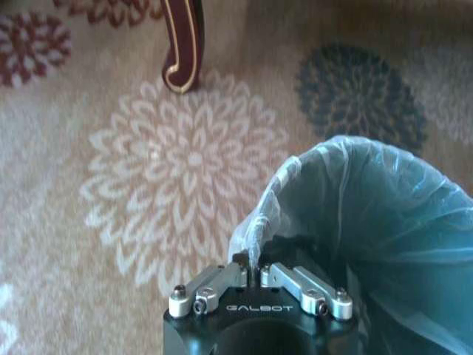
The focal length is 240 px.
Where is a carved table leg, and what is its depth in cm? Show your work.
Position in the image: (181, 44)
Endpoints: (170, 46), (203, 47)
Apparent size = √((203 − 170)² + (47 − 46)²) = 33 px
True size ≈ 8.1 cm
Depth = focal length × true size ÷ apparent size = 240 × 8.1 ÷ 33 = 58.9 cm
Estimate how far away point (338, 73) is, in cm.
75.7
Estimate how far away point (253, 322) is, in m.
0.12
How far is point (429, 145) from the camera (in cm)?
67.2
